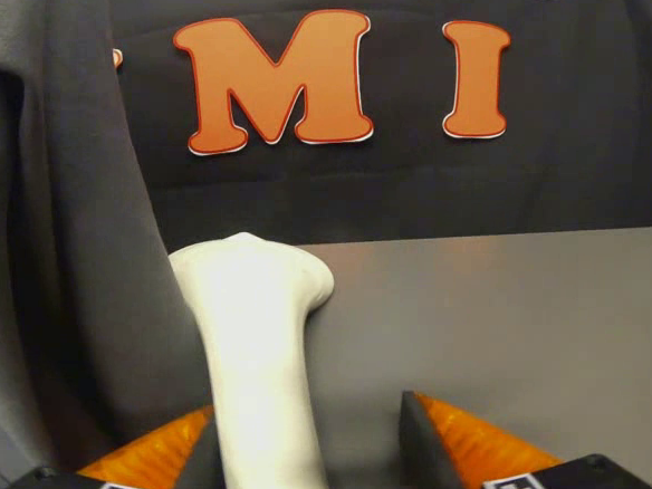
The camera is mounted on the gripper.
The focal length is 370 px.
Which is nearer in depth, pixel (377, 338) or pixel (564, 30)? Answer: pixel (377, 338)
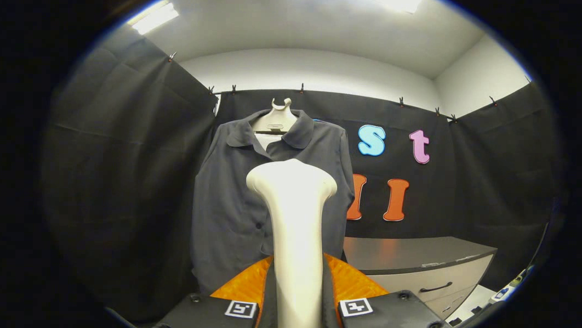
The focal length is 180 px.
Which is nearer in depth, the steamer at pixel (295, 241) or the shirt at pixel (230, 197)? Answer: steamer
